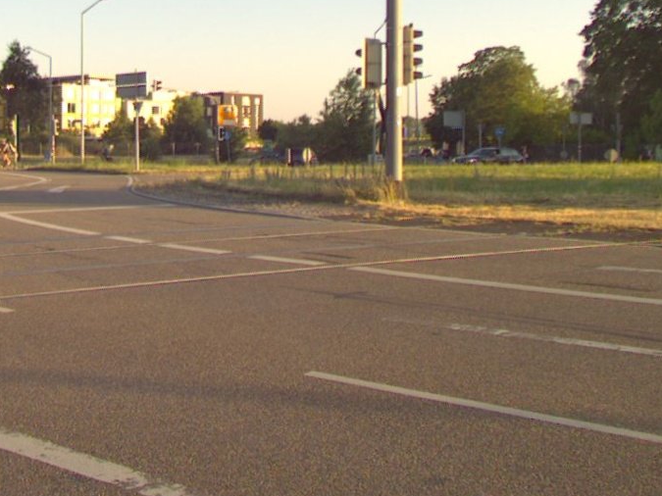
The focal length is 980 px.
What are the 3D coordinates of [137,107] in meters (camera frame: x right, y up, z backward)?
(-9.41, 6.63, -47.00)

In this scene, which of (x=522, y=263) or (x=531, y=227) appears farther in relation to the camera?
(x=531, y=227)

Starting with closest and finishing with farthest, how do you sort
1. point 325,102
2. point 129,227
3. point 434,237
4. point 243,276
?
point 243,276, point 434,237, point 129,227, point 325,102

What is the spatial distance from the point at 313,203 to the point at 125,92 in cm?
2933

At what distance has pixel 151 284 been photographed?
9687mm

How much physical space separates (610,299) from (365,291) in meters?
2.08

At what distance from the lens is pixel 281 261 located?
11731 millimetres

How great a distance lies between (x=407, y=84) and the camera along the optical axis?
19799mm

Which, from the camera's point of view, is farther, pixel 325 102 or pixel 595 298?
pixel 325 102

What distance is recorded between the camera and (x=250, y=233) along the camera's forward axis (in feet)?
49.8

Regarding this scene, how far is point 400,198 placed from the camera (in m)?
19.6

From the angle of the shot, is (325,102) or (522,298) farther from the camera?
(325,102)

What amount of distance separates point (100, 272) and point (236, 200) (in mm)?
11877

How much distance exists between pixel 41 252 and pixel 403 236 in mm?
5206

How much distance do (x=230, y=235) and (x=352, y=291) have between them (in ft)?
17.9

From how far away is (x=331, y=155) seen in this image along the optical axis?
80.3 m

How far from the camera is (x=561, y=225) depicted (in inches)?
642

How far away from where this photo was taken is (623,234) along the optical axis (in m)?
15.1

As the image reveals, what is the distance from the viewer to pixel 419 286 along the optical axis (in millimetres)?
9984

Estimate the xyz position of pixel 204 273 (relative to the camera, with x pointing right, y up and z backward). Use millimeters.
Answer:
(-1365, -282, -10568)

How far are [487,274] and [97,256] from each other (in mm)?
4606

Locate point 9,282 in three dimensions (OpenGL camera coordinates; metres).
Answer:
(-3.28, -0.38, -9.74)

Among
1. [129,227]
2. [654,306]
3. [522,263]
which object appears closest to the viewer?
[654,306]
